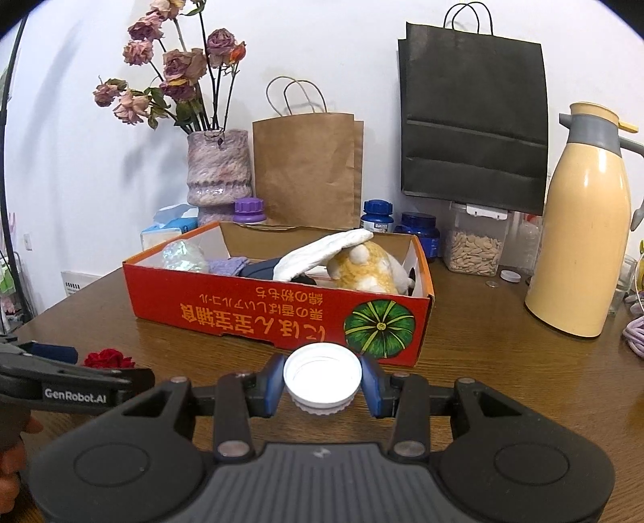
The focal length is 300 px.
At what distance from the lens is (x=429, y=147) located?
41.2cm

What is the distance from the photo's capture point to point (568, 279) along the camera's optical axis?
0.926 feet

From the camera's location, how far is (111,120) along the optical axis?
1.991 ft

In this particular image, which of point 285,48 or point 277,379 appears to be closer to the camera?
point 277,379

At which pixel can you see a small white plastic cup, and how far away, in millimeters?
(322,376), 124 millimeters

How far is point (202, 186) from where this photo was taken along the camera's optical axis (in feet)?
1.648

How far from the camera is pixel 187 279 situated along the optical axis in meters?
0.264

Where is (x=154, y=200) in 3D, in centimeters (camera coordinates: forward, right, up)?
(68.1, -44.9, 24.0)

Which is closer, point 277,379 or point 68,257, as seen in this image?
point 277,379

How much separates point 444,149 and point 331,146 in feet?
0.636

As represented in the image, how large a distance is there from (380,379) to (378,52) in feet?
2.017

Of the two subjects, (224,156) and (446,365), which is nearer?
(446,365)

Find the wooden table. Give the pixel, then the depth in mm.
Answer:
(502,362), 256 mm

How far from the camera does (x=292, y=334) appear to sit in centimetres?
26.4

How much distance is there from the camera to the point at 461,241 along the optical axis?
46.5cm

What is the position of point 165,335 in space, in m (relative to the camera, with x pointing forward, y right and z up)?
(0.286, -0.169, -0.048)

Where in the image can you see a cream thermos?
[580, 229]

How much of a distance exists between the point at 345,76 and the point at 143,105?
0.392 m

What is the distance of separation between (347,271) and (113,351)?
0.225 meters

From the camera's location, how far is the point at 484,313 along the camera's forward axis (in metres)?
0.351
